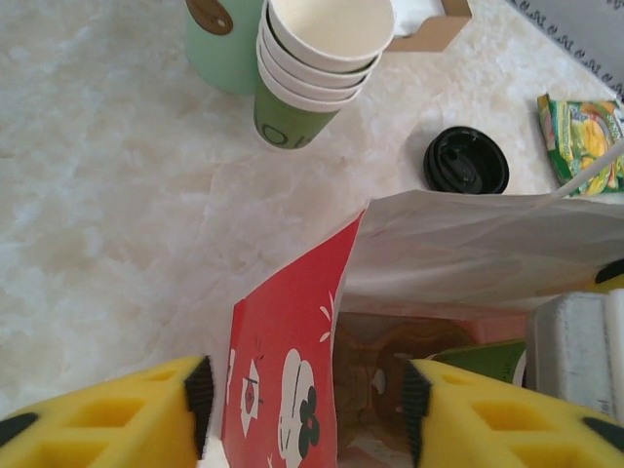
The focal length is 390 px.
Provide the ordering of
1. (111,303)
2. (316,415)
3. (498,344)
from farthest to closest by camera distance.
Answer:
(111,303) > (498,344) > (316,415)

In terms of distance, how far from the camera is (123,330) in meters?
0.308

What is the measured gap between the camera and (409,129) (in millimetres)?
437

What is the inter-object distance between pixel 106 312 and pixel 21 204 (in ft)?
0.372

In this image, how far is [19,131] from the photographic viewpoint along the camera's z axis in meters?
0.324

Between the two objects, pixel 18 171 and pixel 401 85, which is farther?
pixel 401 85

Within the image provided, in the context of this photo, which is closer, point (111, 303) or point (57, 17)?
point (111, 303)

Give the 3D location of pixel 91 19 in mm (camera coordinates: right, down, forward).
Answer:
(-207, -210, 367)

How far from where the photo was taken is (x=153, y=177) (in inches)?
13.58

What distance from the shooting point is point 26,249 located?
303mm

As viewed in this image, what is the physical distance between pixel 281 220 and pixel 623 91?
633 millimetres

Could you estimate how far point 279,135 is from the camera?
0.346 metres

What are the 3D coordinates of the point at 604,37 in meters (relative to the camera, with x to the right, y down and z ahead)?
(0.454, -0.304, 0.578)

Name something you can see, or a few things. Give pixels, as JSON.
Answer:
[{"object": "red wall", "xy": [284, 341]}]

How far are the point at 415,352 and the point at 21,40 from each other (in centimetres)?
44.4

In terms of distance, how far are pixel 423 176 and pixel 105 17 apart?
0.363 metres

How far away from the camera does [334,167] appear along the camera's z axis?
39.8cm

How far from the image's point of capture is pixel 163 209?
340 millimetres
